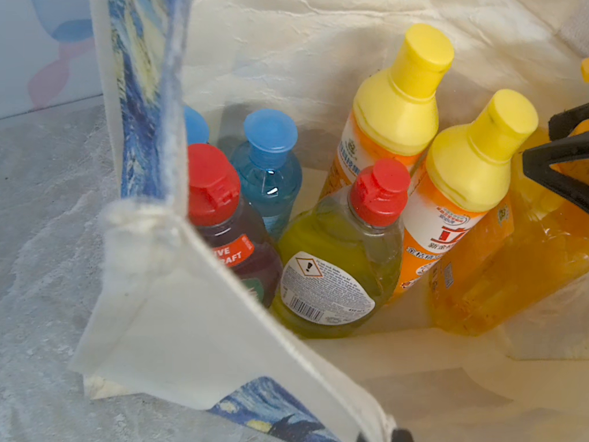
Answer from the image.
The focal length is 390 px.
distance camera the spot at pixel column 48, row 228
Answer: 37.5 cm.
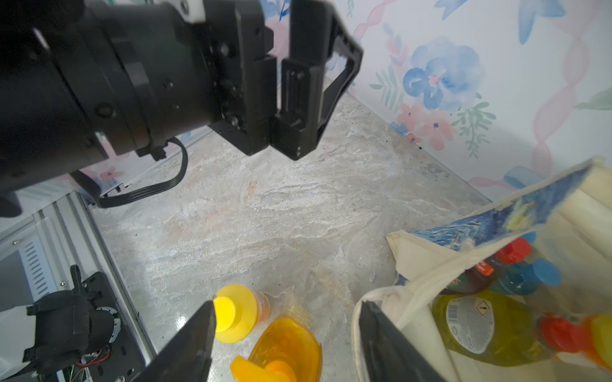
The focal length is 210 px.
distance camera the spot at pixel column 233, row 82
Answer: 10.1 cm.
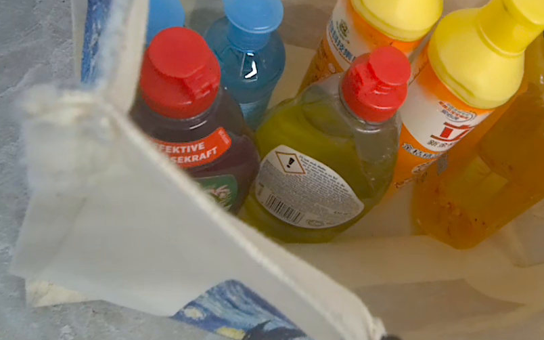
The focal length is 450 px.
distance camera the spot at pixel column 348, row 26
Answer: 23.6 cm.
